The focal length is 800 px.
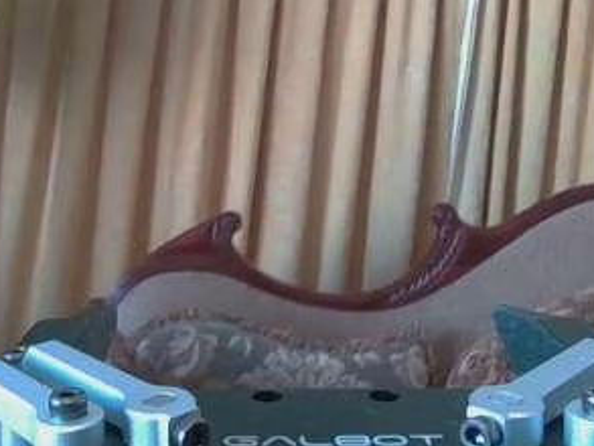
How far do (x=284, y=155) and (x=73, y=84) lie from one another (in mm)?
727

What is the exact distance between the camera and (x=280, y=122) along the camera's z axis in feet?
8.51

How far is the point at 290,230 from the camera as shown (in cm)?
261.7

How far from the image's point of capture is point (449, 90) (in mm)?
2622

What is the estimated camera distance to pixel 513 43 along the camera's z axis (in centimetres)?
264.1

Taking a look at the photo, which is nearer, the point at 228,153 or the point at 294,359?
the point at 294,359

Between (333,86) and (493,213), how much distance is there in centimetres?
67.0

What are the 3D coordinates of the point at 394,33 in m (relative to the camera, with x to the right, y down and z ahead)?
(0.319, -0.624, 2.591)

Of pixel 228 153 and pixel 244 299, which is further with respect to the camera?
pixel 228 153

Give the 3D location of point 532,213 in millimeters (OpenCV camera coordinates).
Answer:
(622, -28, 2151)

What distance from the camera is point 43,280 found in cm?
262.6

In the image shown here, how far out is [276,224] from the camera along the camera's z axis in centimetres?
262.3

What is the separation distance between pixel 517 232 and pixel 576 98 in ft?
2.62

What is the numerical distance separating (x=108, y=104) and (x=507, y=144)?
133.0 cm

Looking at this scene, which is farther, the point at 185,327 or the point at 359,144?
the point at 359,144

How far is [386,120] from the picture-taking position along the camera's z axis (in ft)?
8.59

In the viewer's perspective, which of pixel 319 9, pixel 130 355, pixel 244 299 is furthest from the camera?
pixel 319 9

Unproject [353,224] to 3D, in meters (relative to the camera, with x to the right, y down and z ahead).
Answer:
(0.185, -0.001, 2.667)

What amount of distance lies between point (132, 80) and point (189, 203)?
1.461ft

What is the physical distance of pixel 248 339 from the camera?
1.86m

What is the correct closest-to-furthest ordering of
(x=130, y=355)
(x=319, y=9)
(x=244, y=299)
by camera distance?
(x=130, y=355)
(x=244, y=299)
(x=319, y=9)

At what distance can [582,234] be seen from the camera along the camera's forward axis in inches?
83.23

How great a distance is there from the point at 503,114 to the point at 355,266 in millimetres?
706
